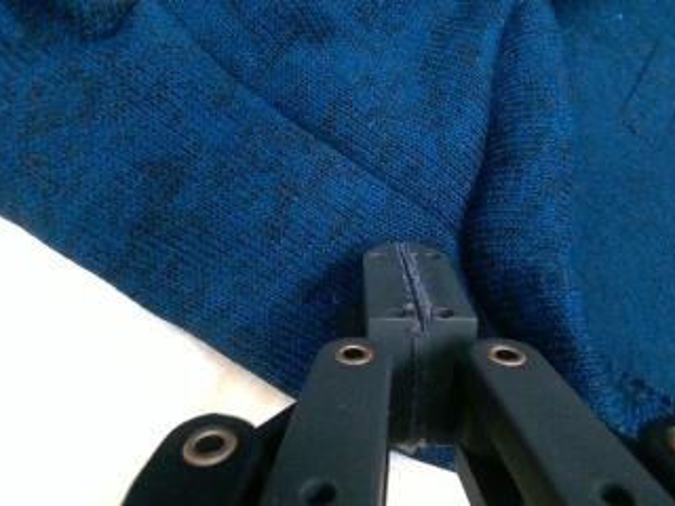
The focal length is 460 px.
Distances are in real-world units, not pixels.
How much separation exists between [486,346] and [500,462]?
0.69 inches

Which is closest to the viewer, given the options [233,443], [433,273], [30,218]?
[233,443]

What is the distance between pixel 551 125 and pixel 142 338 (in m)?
0.115

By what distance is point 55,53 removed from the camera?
0.376ft

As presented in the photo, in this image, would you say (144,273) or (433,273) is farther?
(144,273)

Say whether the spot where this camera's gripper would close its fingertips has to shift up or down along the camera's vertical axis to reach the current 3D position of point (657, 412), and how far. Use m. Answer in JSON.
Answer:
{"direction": "down", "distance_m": 0.029}

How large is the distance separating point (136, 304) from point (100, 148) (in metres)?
0.039

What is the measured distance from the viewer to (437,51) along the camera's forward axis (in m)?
0.118

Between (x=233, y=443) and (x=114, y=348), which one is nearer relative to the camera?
(x=233, y=443)

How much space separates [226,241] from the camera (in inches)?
4.46

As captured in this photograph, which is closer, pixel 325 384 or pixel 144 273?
pixel 325 384

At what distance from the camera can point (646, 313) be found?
13.2 cm

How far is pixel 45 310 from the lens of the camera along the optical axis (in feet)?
0.364

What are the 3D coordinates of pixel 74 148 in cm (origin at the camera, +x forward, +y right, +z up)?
(11.3, -6.3, 2.5)

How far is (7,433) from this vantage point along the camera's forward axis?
0.106 metres

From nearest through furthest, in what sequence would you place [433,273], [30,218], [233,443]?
[233,443] < [433,273] < [30,218]

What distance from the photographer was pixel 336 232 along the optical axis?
9.7 centimetres

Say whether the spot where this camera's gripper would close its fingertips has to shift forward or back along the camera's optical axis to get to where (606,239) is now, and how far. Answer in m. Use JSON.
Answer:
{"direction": "forward", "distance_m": 0.022}

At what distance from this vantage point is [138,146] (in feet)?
0.376

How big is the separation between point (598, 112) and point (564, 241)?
6.9 centimetres

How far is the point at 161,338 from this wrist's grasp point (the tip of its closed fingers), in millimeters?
60

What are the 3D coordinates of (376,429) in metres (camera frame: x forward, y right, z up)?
(0.058, 0.005, -0.022)

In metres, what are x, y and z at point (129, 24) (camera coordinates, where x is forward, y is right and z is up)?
(0.119, -0.053, 0.058)

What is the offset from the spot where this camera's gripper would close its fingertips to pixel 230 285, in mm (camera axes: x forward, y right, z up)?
(0, -41, 0)

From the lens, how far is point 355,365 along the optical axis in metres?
0.070

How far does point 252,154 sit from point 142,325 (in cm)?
5.0

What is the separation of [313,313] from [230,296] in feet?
0.088
